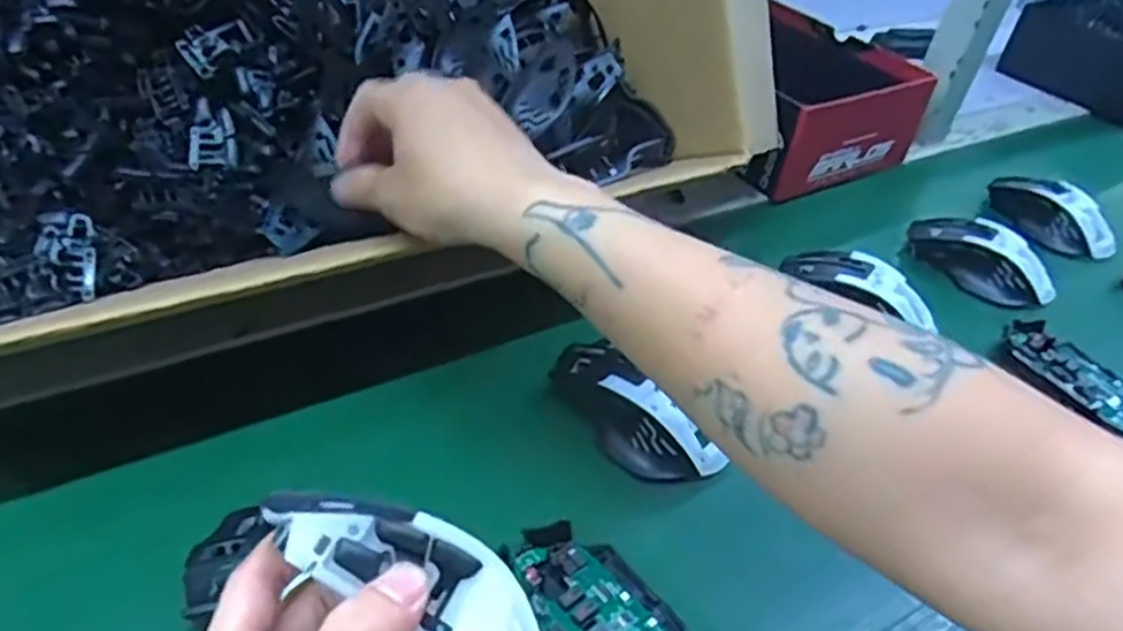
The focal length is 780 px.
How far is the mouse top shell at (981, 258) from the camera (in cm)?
63.0
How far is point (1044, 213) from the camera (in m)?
0.683
